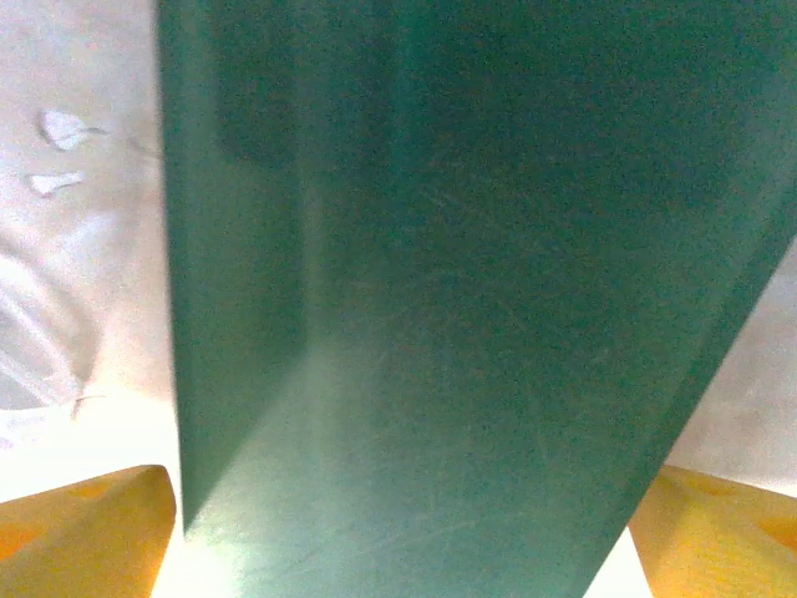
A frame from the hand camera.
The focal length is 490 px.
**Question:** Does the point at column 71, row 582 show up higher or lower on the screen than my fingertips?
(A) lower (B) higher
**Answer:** (A)

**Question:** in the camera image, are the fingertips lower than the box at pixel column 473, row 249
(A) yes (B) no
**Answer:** (A)

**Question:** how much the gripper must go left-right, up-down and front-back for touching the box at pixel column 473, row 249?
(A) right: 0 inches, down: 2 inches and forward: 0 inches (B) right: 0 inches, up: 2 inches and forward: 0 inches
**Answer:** (B)

